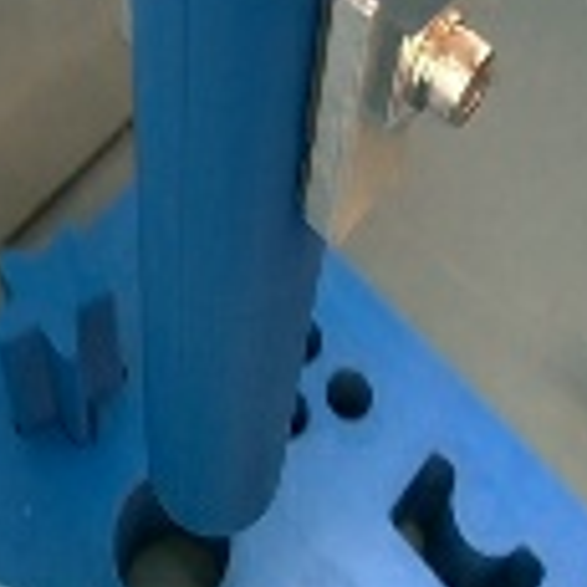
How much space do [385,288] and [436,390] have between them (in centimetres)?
8.9

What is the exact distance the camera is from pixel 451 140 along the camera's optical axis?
1.526 ft

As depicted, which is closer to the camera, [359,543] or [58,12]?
[359,543]

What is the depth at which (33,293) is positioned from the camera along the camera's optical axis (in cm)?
26.9

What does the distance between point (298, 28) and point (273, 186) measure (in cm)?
2.7

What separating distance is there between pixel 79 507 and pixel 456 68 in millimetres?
223

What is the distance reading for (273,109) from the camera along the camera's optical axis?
13.3 centimetres

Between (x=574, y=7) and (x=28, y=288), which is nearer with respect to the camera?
(x=28, y=288)

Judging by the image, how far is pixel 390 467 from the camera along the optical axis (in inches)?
12.38

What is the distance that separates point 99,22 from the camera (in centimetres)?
42.2

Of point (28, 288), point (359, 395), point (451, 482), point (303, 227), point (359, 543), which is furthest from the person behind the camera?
point (359, 395)

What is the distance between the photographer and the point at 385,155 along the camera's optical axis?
0.14 m

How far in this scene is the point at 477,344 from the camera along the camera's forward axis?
1.332 ft

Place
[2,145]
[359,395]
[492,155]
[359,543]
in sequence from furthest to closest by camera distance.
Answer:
[492,155] → [2,145] → [359,395] → [359,543]

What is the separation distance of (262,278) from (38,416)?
0.559 feet

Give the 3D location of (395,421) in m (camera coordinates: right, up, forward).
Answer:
(0.039, -0.037, 0.324)

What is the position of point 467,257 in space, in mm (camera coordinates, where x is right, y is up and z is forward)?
(89, 14, 429)

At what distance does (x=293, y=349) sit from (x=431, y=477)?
16.2 cm

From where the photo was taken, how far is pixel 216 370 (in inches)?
6.98

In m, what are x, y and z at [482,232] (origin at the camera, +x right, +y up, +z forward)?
(0.099, 0.025, 0.438)

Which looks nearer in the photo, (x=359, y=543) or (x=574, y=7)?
(x=359, y=543)

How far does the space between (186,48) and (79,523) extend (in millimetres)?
198

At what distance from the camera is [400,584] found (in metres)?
0.29
